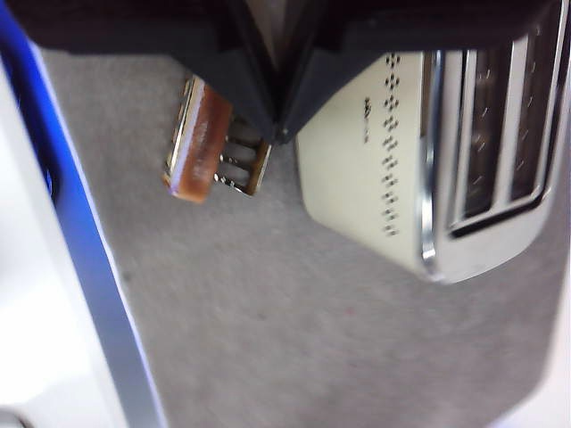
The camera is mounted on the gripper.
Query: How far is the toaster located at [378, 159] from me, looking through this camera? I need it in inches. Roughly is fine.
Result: About 12 inches.
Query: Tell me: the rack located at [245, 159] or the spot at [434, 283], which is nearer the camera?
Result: Going with the rack located at [245, 159].
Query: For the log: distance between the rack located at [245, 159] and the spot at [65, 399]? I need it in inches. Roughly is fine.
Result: My estimate is 11 inches.
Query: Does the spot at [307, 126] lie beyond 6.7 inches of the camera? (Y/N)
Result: Y.
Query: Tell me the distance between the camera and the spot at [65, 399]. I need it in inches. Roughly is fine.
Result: I'd estimate 15 inches.
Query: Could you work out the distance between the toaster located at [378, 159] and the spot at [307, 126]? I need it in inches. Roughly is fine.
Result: ~4 inches
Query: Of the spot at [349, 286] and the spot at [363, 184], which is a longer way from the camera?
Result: Farther: the spot at [349, 286]
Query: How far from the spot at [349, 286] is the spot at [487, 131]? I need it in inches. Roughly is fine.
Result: That's roughly 11 inches.
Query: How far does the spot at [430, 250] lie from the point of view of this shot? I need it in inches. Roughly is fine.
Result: Maybe 11 inches.
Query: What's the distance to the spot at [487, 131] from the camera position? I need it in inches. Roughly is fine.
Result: I'd estimate 11 inches.
